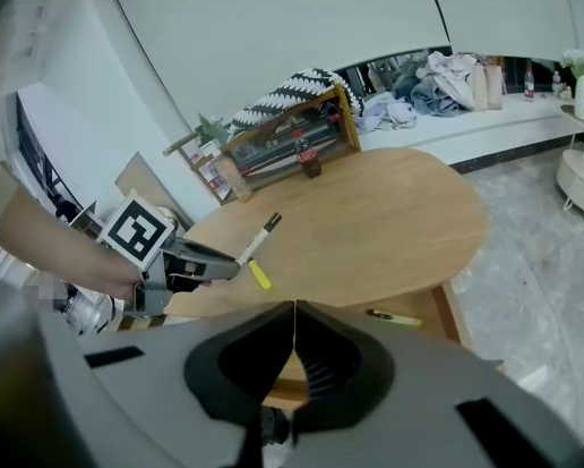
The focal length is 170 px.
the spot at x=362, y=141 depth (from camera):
31.8in
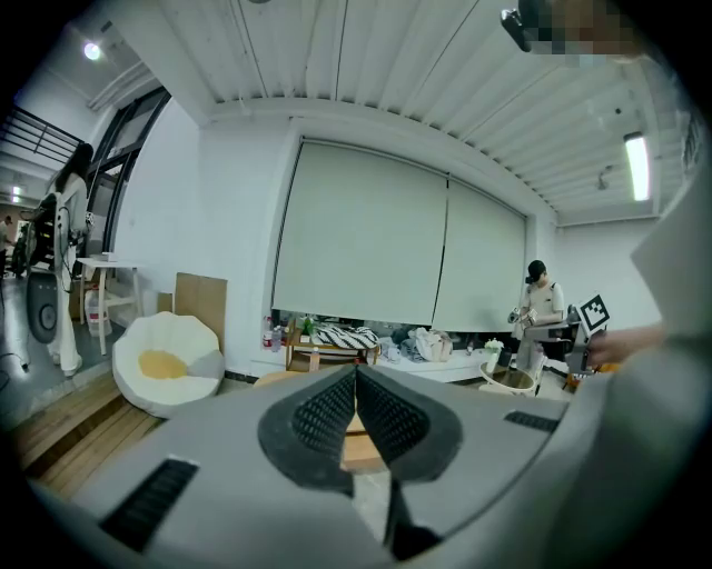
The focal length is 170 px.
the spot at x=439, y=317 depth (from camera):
71.6in
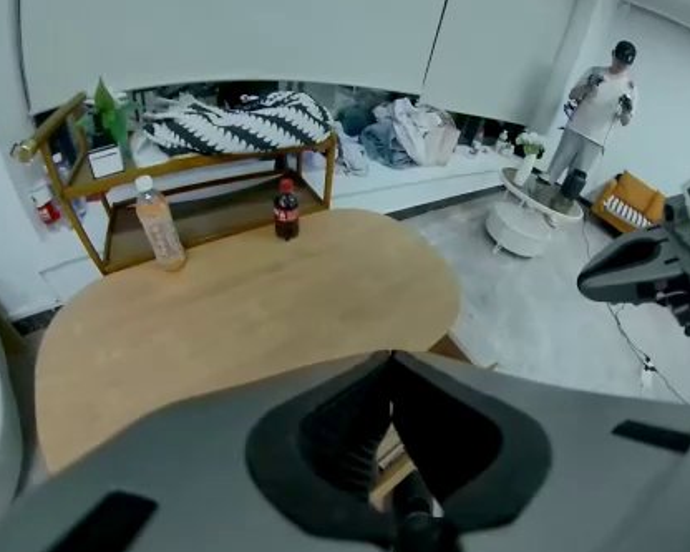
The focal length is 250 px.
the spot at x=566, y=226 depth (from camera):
71.5in
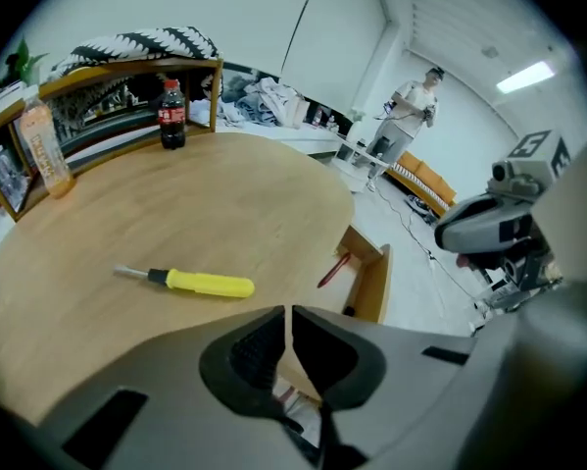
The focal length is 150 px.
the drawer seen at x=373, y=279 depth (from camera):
12.6in
